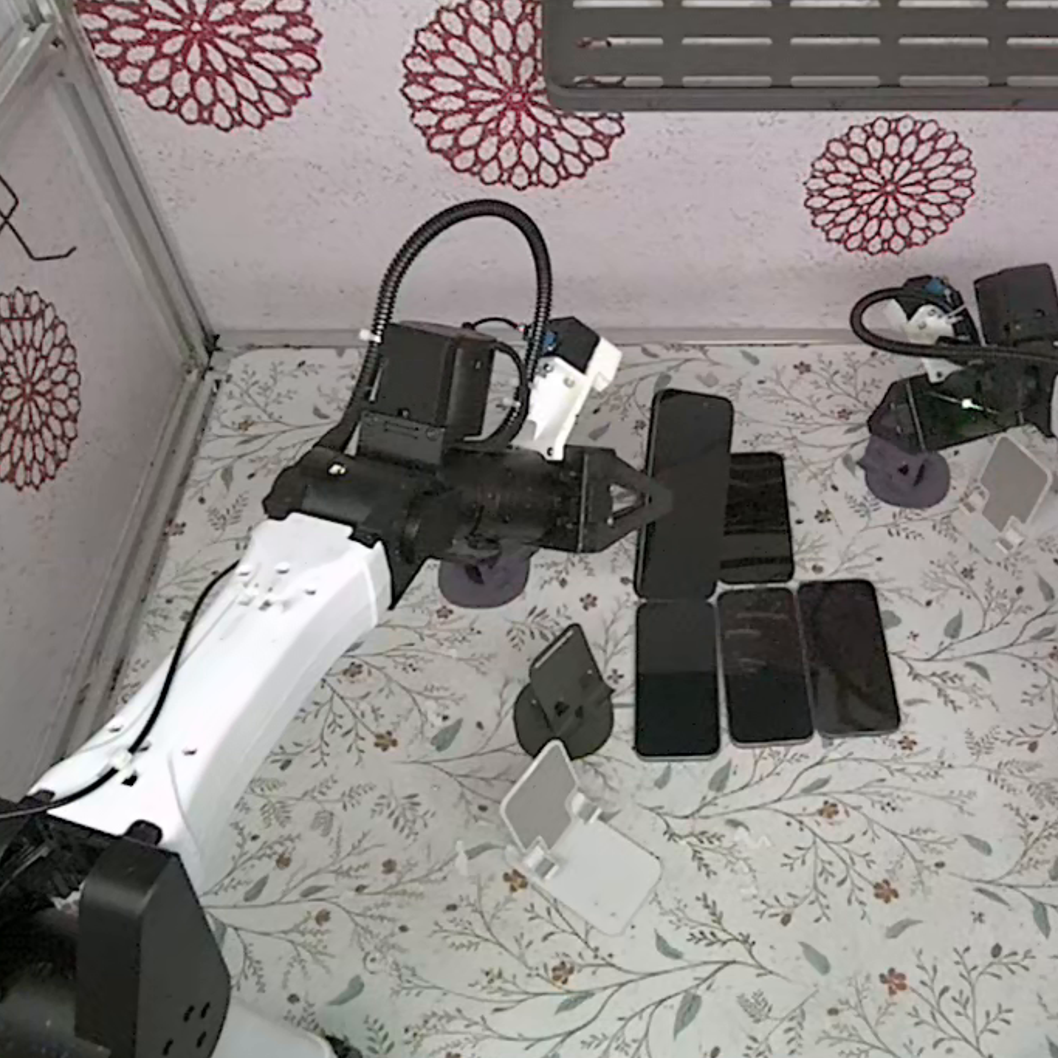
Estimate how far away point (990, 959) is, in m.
0.838
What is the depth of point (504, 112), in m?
1.076
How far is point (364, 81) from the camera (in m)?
1.052
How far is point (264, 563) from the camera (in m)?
0.544
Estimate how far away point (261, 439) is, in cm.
116.2
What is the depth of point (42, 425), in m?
1.003
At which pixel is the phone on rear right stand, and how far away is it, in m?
(758, 629), 1.007 m
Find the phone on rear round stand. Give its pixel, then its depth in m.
(845, 628), 1.014 m
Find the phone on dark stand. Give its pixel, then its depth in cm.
(676, 635), 99.7 cm
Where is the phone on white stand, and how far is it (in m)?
(747, 490), 1.103 m
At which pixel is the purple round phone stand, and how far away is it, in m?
(480, 583), 1.009 m
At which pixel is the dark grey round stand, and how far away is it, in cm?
(569, 700), 91.2 cm
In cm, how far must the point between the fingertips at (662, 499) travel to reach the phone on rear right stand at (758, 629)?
25.5
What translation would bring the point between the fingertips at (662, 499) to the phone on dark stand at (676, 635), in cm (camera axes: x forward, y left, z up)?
19.9, -0.7, -12.7
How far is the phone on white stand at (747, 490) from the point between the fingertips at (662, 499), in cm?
31.4
